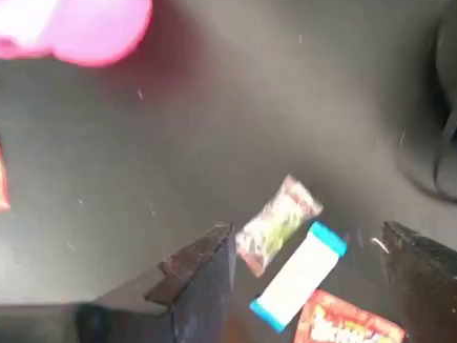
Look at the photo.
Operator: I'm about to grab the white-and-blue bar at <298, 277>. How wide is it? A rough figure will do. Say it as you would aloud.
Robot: Three centimetres
